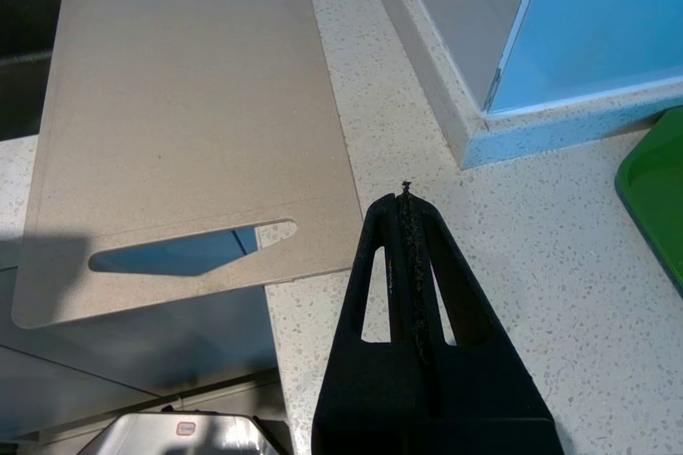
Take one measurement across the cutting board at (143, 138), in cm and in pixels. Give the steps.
Real size ≈ 25.1 cm
Edge pixels: (36, 159), (334, 103)
Apparent size = √((334 − 36)² + (159 − 103)²) = 303 px
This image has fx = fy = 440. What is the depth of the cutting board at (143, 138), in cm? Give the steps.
Distance = focal length × real size ÷ apparent size = 440 × 25.1 ÷ 303 = 36.4 cm
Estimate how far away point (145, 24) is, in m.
0.44
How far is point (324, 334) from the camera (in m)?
0.30
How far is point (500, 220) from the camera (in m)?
0.34
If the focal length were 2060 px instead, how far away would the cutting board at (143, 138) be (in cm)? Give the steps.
Distance = focal length × real size ÷ apparent size = 2060 × 25.1 ÷ 303 = 170.6 cm
